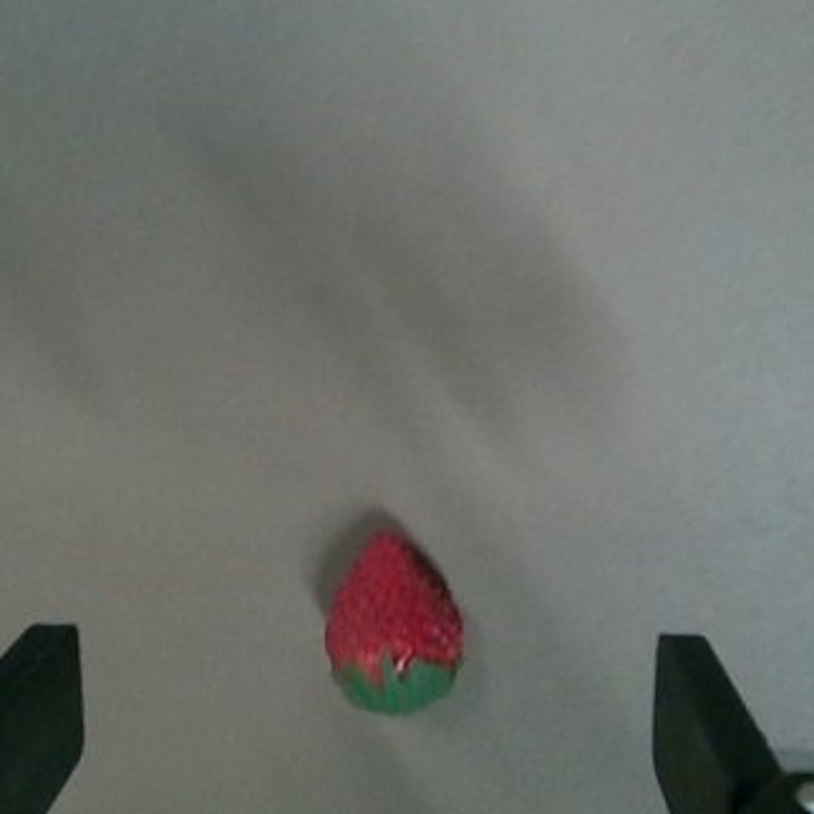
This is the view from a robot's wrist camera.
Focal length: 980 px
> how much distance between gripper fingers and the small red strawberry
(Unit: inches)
About 1.8in.
